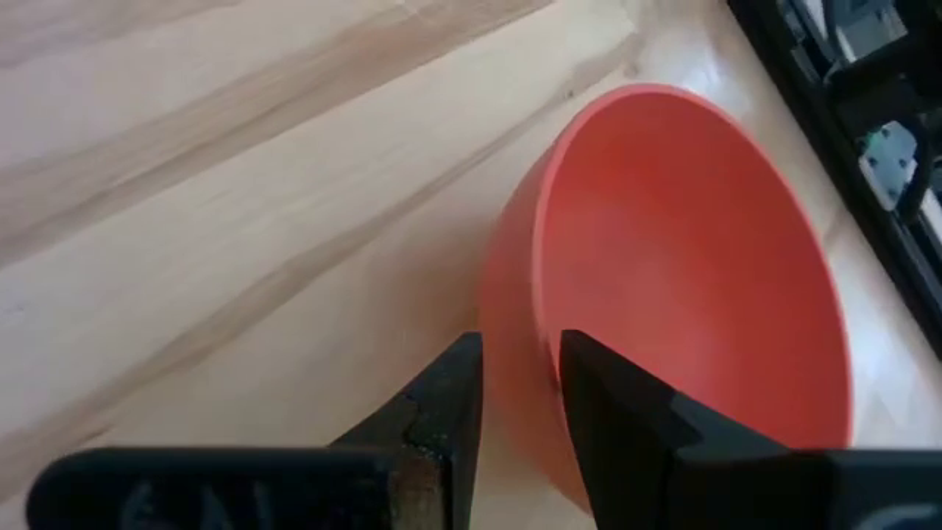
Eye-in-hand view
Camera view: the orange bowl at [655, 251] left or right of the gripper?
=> I'm going with right.
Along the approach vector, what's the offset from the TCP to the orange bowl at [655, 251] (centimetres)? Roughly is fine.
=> 9 centimetres along the approach axis.
